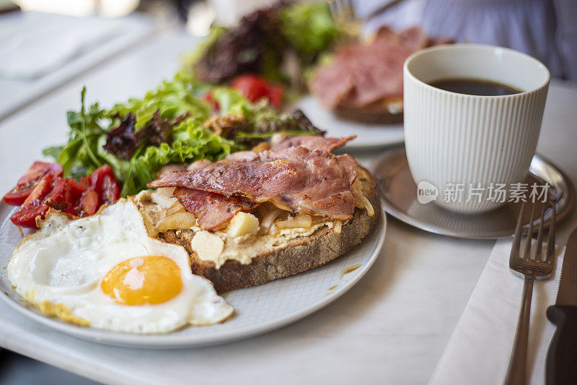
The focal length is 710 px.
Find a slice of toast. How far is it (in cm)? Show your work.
Pixel: (288, 252)
Endpoints: (193, 271), (375, 224)
Size in the image = sqrt((375 - 193)**2 + (271 - 224)**2) = 188 px
True size ~ 10.2 cm
Distance = focal length * true size / size in the image = 710 * 10.2 / 188 = 38.5 cm
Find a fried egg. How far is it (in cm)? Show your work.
Pixel: (111, 275)
Endpoints: (14, 251), (230, 305)
Size in the image = sqrt((230 - 14)**2 + (305 - 251)**2) = 223 px
True size ~ 11.5 cm
Distance = focal length * true size / size in the image = 710 * 11.5 / 223 = 36.6 cm
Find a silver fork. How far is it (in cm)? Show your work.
Pixel: (529, 274)
Endpoints: (515, 384), (534, 204)
Size in the image = sqrt((534 - 515)**2 + (384 - 204)**2) = 181 px
True size ~ 9.8 cm
Distance = focal length * true size / size in the image = 710 * 9.8 / 181 = 38.4 cm
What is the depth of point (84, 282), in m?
0.366
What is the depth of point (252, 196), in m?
0.385
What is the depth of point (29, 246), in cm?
38.4
